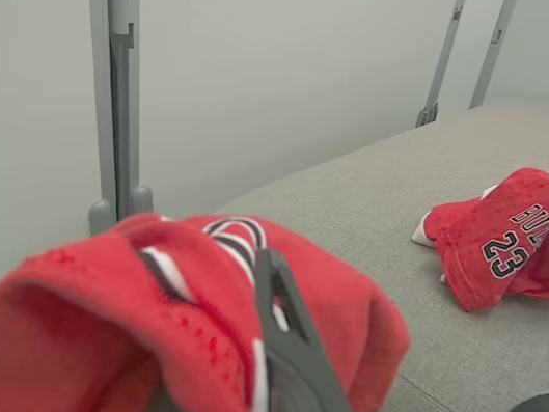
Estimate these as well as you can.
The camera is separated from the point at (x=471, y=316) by 17.6 in.
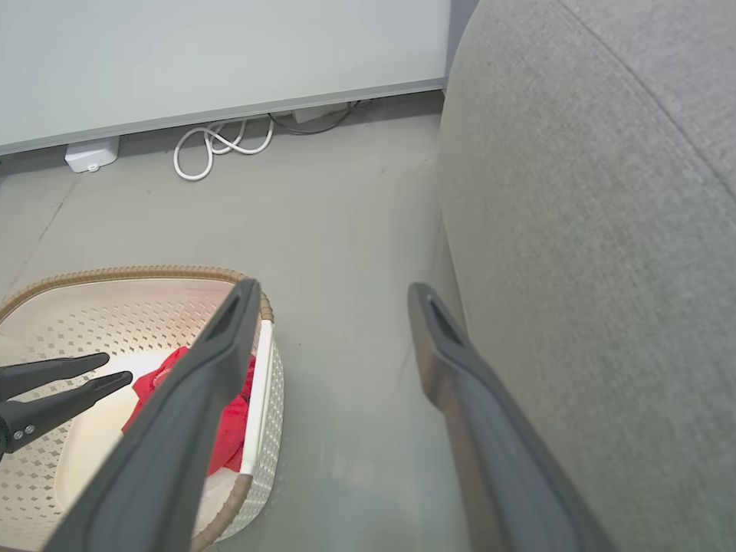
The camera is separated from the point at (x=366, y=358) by 17.8 in.
